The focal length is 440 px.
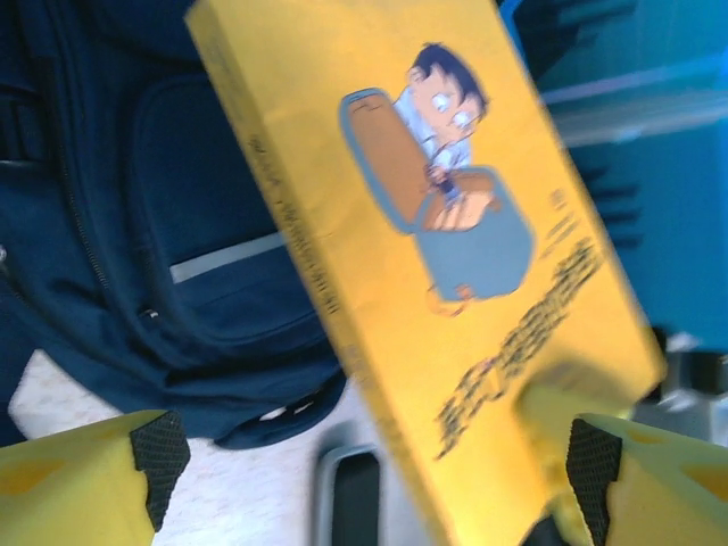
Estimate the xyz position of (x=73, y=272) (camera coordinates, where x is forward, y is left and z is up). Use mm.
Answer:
(217, 144, 0)

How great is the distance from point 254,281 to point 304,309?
0.048m

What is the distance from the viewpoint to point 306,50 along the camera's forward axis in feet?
0.470

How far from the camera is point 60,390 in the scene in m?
0.234

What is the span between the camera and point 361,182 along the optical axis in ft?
0.486

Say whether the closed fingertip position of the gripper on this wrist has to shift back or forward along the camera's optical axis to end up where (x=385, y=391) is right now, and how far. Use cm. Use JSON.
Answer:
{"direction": "forward", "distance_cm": 5.1}

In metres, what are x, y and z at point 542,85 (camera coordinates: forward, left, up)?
(0.700, -0.284, 0.297)

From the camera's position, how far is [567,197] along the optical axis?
207mm

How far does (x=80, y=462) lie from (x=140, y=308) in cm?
18.2

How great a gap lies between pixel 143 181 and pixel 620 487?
0.749ft

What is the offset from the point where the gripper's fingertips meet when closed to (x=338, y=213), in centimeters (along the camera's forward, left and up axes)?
(4.8, 0.9, 5.3)

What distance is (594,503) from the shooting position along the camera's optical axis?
8.3cm

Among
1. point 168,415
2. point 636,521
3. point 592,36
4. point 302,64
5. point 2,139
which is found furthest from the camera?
point 592,36

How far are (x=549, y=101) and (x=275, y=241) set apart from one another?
0.638 metres

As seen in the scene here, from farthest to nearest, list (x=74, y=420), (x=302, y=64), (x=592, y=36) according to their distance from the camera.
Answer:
(x=592, y=36), (x=74, y=420), (x=302, y=64)

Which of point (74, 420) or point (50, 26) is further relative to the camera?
point (74, 420)

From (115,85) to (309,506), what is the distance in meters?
0.380

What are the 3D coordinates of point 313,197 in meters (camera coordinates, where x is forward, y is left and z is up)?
(0.137, 0.016, 0.023)

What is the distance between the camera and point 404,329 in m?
0.151

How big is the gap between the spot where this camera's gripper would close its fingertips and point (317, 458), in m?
0.372

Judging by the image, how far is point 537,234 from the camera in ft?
0.635

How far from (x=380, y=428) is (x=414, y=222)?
73mm

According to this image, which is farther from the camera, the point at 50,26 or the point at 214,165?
the point at 214,165

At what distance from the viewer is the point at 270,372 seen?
28.6 centimetres

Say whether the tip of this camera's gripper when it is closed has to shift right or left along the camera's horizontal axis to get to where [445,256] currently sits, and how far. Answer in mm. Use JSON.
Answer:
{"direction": "right", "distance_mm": 29}

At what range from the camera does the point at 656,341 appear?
231mm
